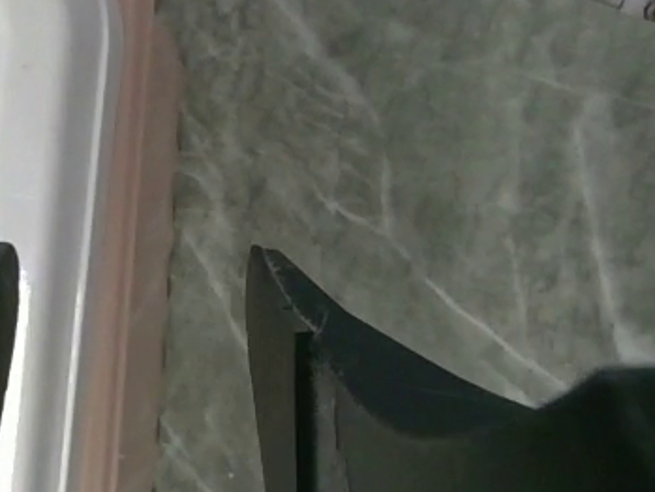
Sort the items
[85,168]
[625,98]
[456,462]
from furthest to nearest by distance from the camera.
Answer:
[625,98]
[85,168]
[456,462]

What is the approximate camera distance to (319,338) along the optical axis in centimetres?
10.2

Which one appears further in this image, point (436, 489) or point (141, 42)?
point (141, 42)

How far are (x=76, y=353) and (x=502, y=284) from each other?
0.187 metres

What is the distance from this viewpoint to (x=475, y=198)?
1.052 ft

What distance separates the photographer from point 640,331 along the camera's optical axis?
0.321 m

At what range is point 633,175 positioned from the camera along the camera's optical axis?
1.038ft

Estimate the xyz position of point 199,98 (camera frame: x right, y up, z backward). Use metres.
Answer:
(-0.052, 0.060, -0.324)

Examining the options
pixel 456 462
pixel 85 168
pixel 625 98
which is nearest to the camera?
pixel 456 462

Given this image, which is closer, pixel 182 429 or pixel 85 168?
pixel 85 168

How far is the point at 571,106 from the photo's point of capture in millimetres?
316

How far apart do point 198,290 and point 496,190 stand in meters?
0.121

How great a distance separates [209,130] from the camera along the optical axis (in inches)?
12.79

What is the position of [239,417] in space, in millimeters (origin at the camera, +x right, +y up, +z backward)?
(-37, -68, -333)

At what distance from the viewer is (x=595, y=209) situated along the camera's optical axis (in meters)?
0.318

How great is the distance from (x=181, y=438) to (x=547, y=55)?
0.673 feet

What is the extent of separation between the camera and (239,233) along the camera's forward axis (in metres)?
0.327

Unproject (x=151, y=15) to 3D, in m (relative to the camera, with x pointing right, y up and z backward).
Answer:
(-0.042, 0.055, -0.188)

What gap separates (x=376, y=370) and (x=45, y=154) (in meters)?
0.103

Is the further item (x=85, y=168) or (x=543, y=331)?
(x=543, y=331)

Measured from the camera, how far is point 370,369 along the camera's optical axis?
0.094 meters

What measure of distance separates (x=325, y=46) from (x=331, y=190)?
0.057m

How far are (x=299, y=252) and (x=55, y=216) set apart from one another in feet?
0.538
